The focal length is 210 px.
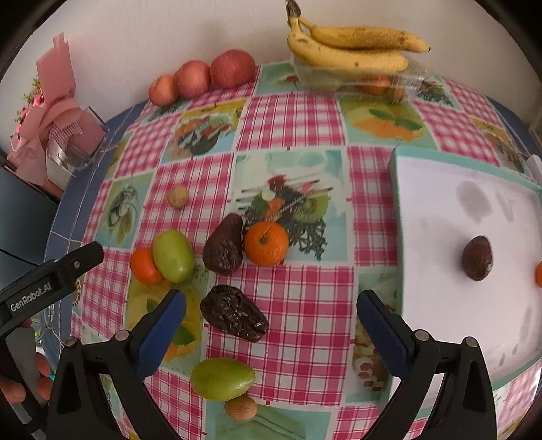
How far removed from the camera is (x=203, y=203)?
8.52 inches

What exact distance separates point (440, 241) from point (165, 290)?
274 millimetres

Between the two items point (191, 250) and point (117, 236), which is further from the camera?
point (117, 236)

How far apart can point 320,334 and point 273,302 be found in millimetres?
48

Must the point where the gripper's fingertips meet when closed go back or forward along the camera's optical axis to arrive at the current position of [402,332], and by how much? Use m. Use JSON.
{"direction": "back", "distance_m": 0.064}

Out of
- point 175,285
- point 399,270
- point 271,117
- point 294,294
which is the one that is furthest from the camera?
point 271,117

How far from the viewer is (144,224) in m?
0.229

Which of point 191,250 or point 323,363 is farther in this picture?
point 191,250

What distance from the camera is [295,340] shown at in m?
0.152

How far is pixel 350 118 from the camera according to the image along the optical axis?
0.208 m

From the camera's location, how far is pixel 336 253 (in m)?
0.168

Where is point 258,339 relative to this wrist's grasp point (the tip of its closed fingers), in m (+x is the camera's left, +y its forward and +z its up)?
(0.010, 0.015, -0.045)

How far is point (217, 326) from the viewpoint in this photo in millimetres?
142

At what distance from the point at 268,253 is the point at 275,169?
96 mm

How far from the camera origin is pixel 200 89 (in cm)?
29.2

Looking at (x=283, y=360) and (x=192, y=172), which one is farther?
(x=192, y=172)

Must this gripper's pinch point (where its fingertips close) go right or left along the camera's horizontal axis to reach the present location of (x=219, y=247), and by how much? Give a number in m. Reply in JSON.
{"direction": "left", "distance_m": 0.041}

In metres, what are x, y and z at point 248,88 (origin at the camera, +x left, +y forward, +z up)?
(0.037, 0.286, 0.242)

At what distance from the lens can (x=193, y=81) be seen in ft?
0.895

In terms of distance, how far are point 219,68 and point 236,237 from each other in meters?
0.286

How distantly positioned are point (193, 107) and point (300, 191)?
0.863 ft

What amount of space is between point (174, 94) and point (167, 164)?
193mm

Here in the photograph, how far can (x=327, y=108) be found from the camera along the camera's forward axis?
0.224 metres

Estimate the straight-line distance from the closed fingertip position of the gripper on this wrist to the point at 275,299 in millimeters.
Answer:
42

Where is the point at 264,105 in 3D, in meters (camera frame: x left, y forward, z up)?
(0.008, 0.250, 0.177)

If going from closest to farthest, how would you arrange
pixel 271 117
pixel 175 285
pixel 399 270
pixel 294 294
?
1. pixel 399 270
2. pixel 294 294
3. pixel 175 285
4. pixel 271 117

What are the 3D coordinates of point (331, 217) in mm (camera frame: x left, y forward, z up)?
(-55, 180, 13)
